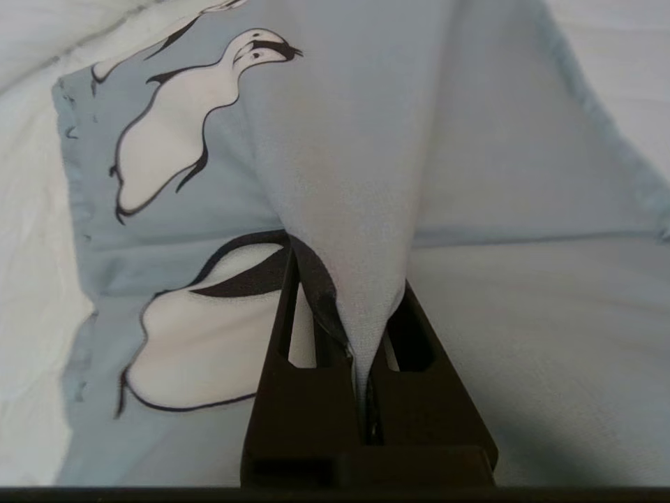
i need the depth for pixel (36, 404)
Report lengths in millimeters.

575 mm

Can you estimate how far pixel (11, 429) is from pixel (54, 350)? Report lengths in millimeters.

111 mm

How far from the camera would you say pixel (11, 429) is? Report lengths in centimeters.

56.8 cm

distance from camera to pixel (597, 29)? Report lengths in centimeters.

60.4 cm

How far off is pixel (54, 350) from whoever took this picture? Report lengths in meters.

0.607 m

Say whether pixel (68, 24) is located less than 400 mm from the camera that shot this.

no

